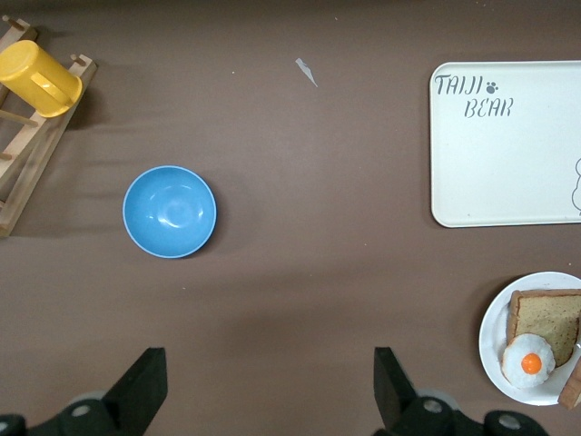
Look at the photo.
In the wrist camera view, aligning the jaws with the blue bowl at <170, 212> takes a move of 18 centimeters to the left and 4 centimeters up.
Looking through the camera, the blue bowl at <170, 212> is about 55 centimeters away.
